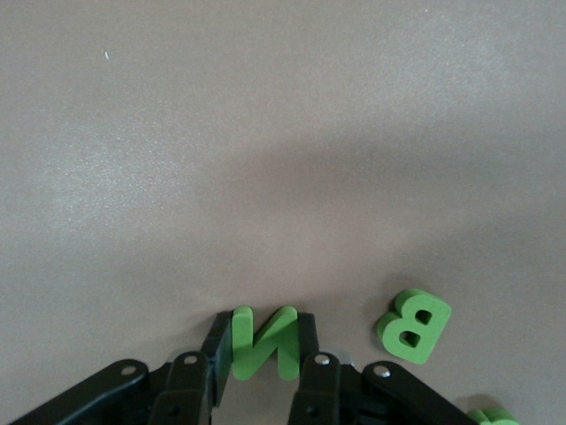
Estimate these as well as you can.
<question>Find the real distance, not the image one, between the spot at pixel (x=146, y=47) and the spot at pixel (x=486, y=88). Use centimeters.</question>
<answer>Best guess: 14.6 cm.</answer>
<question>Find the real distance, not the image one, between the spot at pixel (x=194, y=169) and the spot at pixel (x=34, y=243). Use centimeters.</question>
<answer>Best guess: 7.9 cm.</answer>
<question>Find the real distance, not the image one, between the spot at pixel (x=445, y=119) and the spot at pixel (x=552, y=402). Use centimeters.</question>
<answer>Best guess: 15.1 cm.</answer>
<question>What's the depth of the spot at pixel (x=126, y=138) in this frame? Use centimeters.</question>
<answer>14.6 cm or so.</answer>
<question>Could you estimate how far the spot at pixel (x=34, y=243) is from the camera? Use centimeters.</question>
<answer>Somewhere near 15.1 cm.</answer>
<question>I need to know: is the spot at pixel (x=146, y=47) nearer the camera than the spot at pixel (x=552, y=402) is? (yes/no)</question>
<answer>yes</answer>
